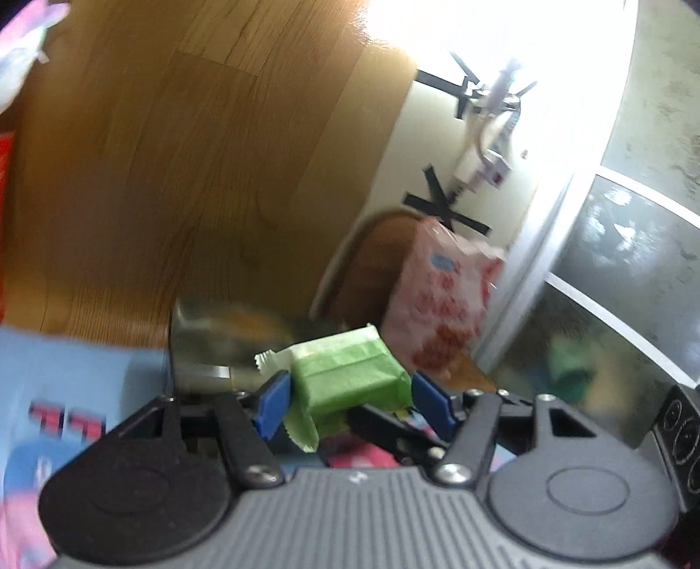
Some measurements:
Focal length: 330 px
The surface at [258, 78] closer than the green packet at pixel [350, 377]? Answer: no
